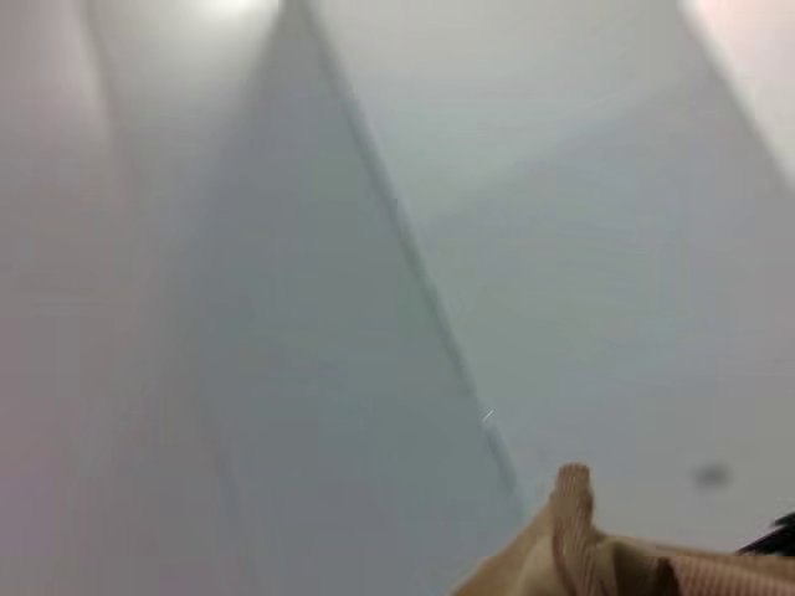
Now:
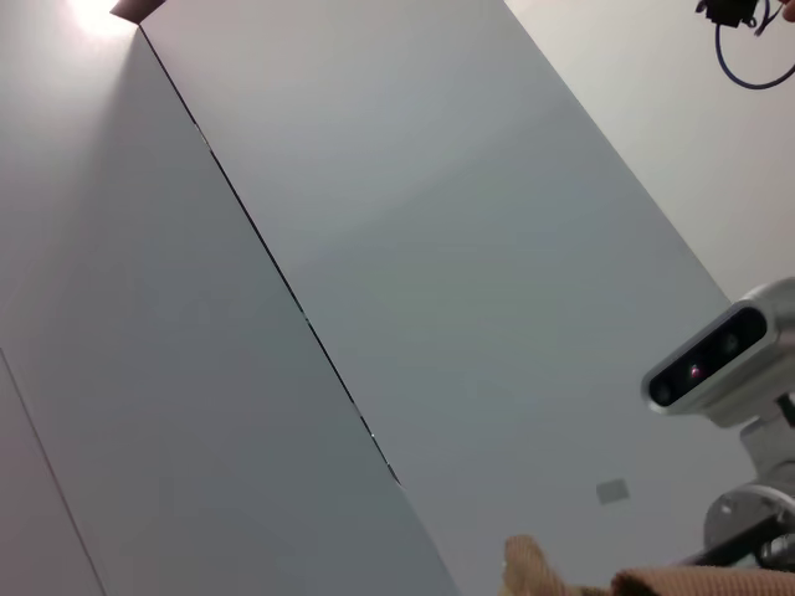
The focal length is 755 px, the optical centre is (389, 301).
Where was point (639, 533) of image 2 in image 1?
[736, 515]
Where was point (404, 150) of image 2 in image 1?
[540, 112]
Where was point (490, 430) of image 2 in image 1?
[595, 397]
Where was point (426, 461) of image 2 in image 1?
[528, 419]
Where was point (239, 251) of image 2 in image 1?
[369, 198]
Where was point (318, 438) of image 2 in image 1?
[427, 383]
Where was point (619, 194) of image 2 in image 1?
[761, 174]
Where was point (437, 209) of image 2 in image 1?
[568, 173]
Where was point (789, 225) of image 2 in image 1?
out of view
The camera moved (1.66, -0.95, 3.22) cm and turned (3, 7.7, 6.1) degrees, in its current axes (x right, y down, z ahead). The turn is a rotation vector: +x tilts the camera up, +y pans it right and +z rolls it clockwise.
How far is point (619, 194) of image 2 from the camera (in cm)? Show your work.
In image 1: (761, 174)
Lens distortion: small
Without the rotation = (761, 174) rotated by (-3, -7.7, -6.1) degrees = (627, 189)
Disparity in x = 627 - 619 = 8 px, too small to triangulate
Estimated depth ≈ 83.1 cm
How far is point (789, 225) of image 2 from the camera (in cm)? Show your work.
In image 1: out of view, so can't triangulate
Estimated depth ≈ 151.2 cm
